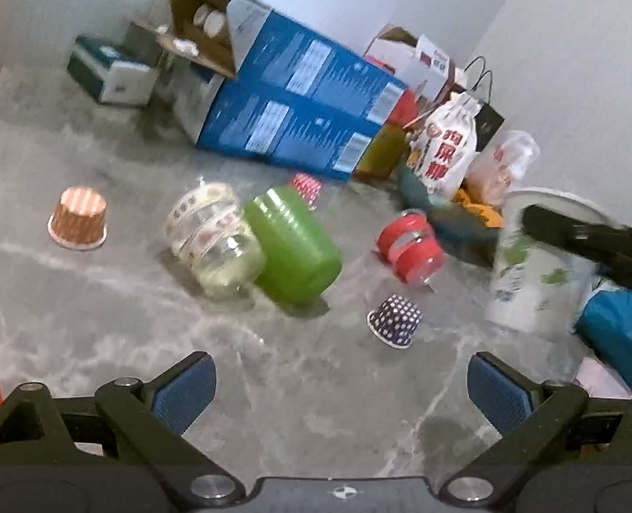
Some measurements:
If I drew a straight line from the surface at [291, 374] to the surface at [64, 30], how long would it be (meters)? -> It comes to 0.619 m.
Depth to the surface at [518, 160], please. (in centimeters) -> 68.5 cm or so.
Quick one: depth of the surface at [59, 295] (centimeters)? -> 24.5 cm, roughly.
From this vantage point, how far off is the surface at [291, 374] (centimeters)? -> 29.7 cm.
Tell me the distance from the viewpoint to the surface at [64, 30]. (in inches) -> The surface at [64, 30] sits about 20.8 in away.
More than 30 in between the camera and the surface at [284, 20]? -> no
